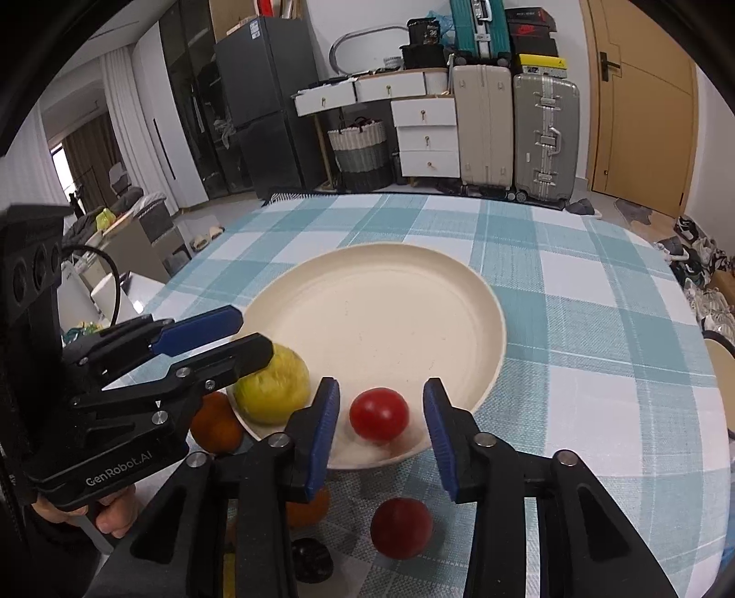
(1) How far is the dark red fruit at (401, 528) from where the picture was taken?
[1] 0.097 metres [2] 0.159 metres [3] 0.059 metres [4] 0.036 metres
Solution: 1
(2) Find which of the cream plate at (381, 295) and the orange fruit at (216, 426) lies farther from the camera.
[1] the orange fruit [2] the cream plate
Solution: 2
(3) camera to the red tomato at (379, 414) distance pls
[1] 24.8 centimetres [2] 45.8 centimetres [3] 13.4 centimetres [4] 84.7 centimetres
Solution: 3
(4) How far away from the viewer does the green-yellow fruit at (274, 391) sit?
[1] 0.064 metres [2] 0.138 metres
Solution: 2
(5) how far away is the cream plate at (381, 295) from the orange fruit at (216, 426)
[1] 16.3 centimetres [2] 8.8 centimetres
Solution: 1
